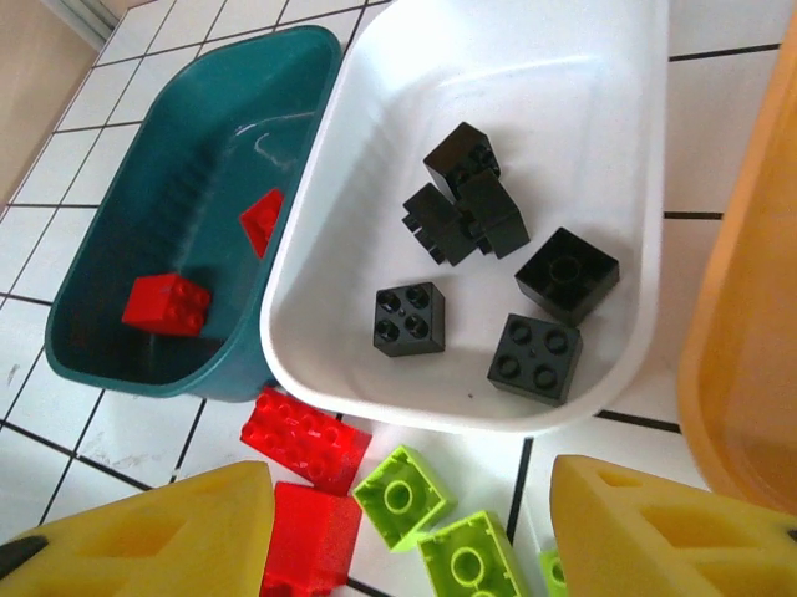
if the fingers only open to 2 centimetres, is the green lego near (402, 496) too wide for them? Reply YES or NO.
YES
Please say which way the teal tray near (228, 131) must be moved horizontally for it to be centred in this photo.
right
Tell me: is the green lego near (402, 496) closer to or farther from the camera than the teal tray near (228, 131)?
closer
